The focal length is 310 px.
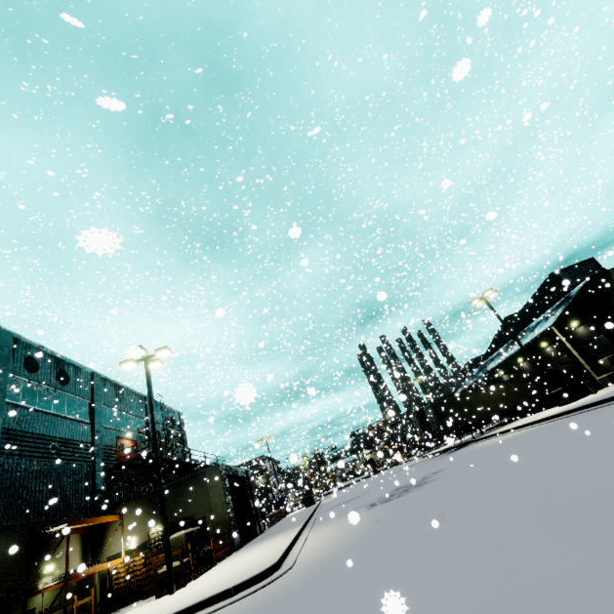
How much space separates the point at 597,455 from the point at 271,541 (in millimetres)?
14289

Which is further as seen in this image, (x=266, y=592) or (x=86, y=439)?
(x=86, y=439)

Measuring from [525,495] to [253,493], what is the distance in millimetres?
25662

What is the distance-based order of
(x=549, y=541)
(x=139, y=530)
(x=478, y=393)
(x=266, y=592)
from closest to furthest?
(x=549, y=541) < (x=266, y=592) < (x=139, y=530) < (x=478, y=393)

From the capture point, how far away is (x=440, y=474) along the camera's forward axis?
15199mm

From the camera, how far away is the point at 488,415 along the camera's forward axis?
1176 inches

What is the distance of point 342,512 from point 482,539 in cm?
1507

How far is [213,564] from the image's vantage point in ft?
48.6

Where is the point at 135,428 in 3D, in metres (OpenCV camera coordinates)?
(-15.49, 10.96, 28.17)

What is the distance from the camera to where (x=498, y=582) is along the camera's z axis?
10.7ft

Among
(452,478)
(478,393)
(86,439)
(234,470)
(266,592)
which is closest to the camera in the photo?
(266,592)

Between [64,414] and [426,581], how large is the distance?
24.3 meters

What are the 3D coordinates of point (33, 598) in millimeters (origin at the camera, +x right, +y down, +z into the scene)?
(-12828, 13722, 14646)

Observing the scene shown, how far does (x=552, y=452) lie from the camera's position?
8905 millimetres

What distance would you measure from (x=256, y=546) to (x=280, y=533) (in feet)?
5.81

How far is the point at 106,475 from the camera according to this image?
22208 millimetres

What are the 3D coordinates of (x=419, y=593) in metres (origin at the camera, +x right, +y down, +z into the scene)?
(1.36, 3.49, 3.78)

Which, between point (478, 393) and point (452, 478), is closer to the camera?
point (452, 478)

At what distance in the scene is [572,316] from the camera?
30046 millimetres

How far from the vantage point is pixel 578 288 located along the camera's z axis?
2735cm

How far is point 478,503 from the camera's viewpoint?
6832 mm

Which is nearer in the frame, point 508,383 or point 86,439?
point 86,439

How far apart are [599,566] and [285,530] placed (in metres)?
19.0
